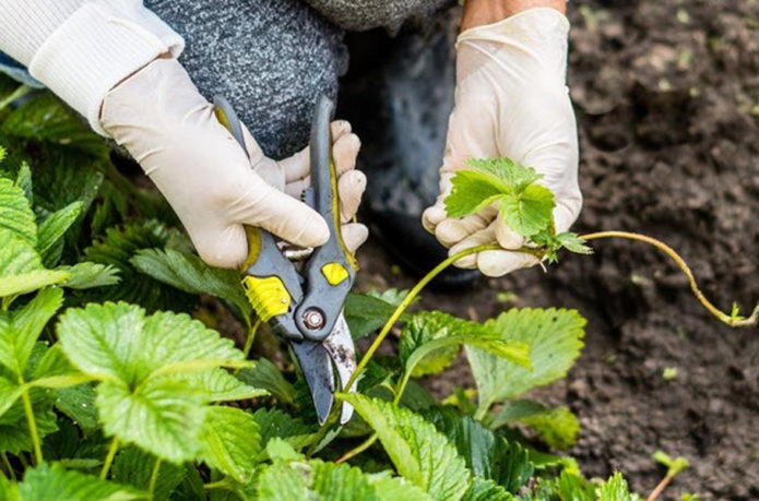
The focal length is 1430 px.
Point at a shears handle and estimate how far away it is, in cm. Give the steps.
Location: (264, 260)
Edge pixels: (218, 96), (286, 338)
Span in pixels = √((286 - 218)² + (338 - 96)²) = 251 px
Physical span ≈ 15.2 cm
Depth = focal length · physical span / span in pixels = 1430 · 15.2 / 251 = 86.6 cm
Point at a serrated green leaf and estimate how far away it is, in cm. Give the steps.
Location: (150, 372)
Edge pixels: (67, 311), (204, 414)
Span in pixels = √((204 - 67)² + (414 - 311)²) = 171 px
Physical span ≈ 8.2 cm
Depth = focal length · physical span / span in pixels = 1430 · 8.2 / 171 = 68.6 cm
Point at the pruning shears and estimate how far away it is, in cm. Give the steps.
Location: (309, 279)
Edge pixels: (319, 103), (322, 424)
Span in pixels = √((322 - 319)² + (424 - 103)²) = 321 px
Physical span ≈ 19.5 cm
Depth = focal length · physical span / span in pixels = 1430 · 19.5 / 321 = 86.9 cm
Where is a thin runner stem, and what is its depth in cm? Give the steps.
Location: (386, 333)
Edge pixels: (309, 451), (477, 246)
Span in pixels = √((477 - 309)² + (451 - 246)²) = 265 px
Physical span ≈ 15.2 cm
Depth = focal length · physical span / span in pixels = 1430 · 15.2 / 265 = 82.0 cm
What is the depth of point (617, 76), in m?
1.277
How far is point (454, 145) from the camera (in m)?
0.986
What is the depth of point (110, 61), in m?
0.854
